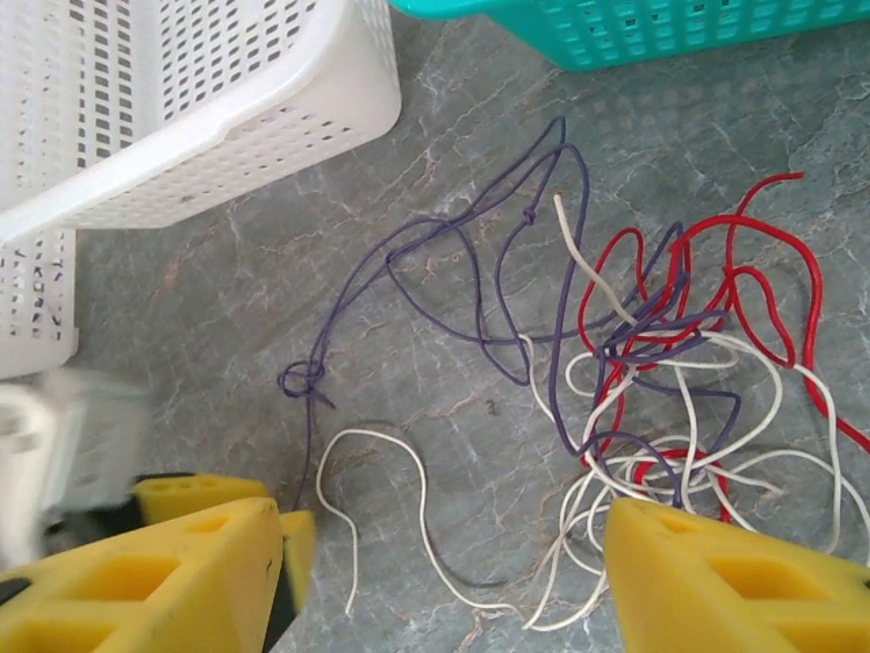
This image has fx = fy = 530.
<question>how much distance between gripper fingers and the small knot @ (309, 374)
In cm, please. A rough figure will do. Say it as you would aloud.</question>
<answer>Twenty-one centimetres.</answer>
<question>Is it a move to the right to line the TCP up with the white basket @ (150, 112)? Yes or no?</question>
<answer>No.</answer>
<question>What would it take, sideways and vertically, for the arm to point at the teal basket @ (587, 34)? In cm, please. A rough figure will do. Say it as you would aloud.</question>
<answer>Five centimetres to the right, eight centimetres up.</answer>
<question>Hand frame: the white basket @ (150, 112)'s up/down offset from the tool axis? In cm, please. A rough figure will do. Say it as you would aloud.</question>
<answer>Four centimetres up.</answer>
